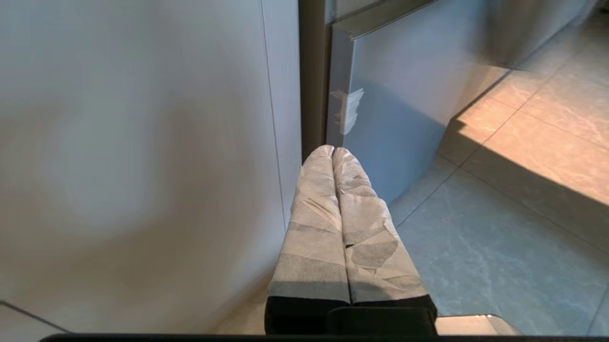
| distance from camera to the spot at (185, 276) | 64.2 cm |
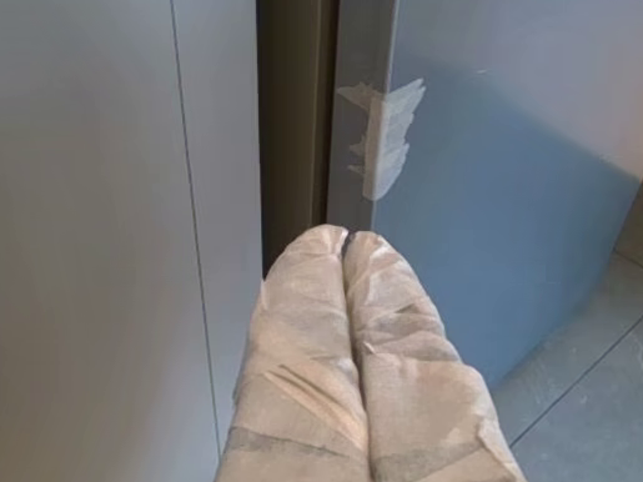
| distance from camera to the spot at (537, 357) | 126.5 cm |
